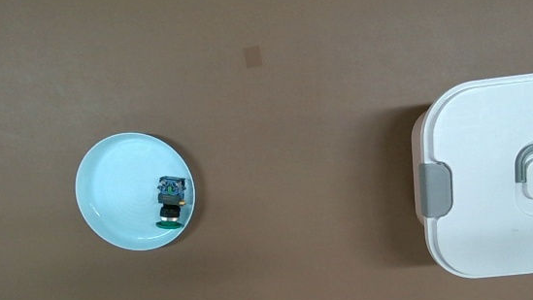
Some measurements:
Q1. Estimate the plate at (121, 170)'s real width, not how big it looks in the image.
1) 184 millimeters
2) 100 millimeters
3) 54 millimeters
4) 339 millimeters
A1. 1

